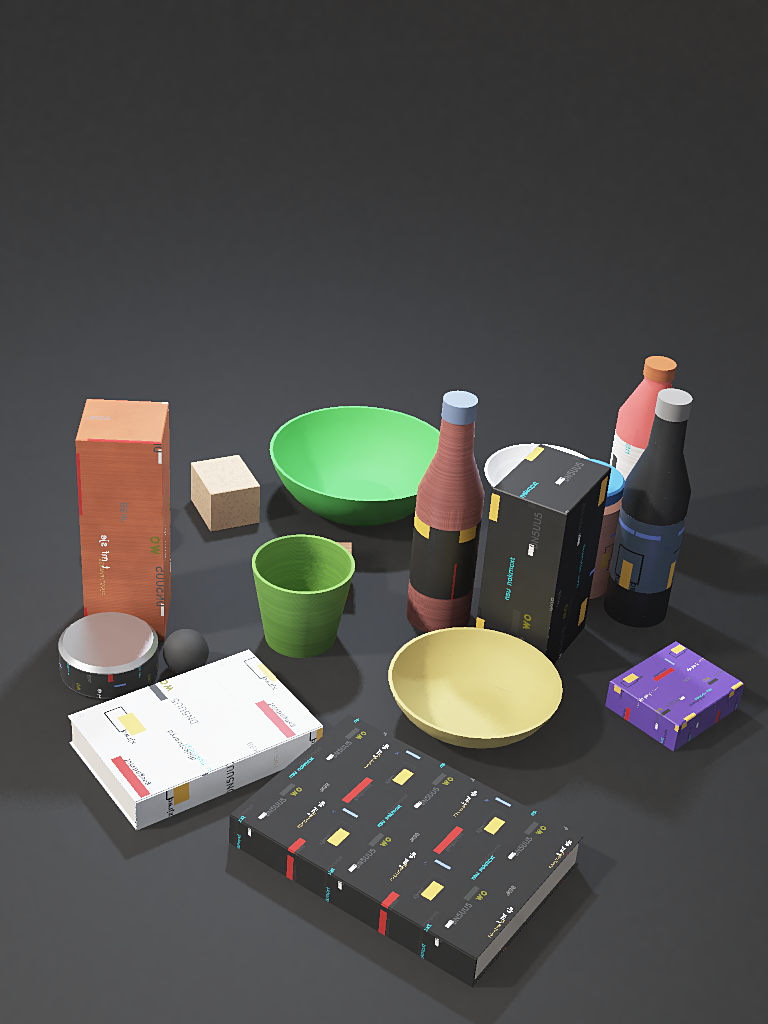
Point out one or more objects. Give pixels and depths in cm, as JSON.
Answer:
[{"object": "box", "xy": [674, 695], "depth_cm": 132.0}]

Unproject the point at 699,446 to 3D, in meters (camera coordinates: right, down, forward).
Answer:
(0.358, -0.074, 1.746)

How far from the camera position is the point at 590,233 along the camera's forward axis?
7.406 feet

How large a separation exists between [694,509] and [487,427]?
0.854 ft

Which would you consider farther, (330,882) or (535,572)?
(535,572)

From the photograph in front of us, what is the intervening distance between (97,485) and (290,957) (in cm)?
43.0

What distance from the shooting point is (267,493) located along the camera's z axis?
160.3 centimetres

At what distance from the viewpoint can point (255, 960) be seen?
1086mm

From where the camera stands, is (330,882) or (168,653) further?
(168,653)

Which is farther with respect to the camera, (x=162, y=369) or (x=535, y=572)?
(x=162, y=369)

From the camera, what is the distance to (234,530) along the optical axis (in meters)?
1.54

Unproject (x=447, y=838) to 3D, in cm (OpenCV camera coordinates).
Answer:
(4.8, 24.6, 115.9)

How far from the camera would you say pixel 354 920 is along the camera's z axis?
1.12 meters

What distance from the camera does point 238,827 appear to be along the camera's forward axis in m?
1.17

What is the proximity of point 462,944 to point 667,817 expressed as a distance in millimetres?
244

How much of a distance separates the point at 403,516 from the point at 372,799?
0.41 metres

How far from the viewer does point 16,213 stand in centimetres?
218.1

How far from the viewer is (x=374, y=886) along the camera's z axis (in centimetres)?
111.3
